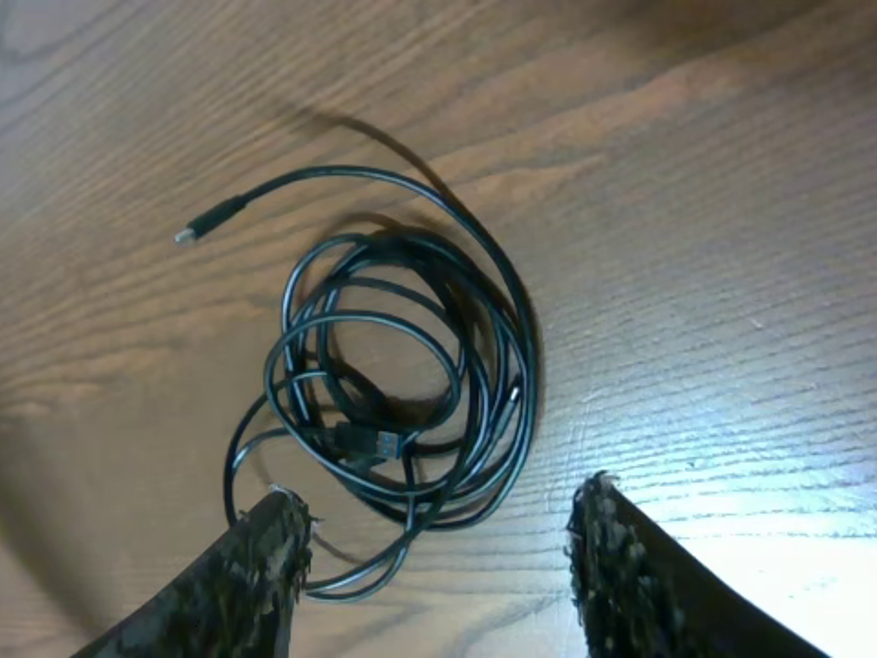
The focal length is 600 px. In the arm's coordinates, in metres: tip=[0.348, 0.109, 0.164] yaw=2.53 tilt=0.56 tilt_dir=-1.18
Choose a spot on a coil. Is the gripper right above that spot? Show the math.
Coil: pixel (375, 445)
Spot straight below the gripper: (622, 360)
Offset right in the image ≈ -0.111 m
Offset up in the image ≈ -0.049 m
Image right, in the arm's axes = (cos(yaw), sin(yaw)) = (cos(2.53), sin(2.53)) = (-0.819, 0.574)
Image up, in the arm's axes = (-sin(yaw), cos(yaw)) = (-0.574, -0.819)
Move = offset right * image right + offset up * image up = -0.111 * (-0.819, 0.574) + (-0.049) * (-0.574, -0.819) = (0.119, -0.024) m
New position = tip + move = (0.348, 0.109) + (0.119, -0.024) = (0.467, 0.085) m
Distance to move = sqrt(0.119^2 + (-0.024)^2) = 0.121 m
Lined up (within 0.02 m)? 0.121 >= 0.02, so no
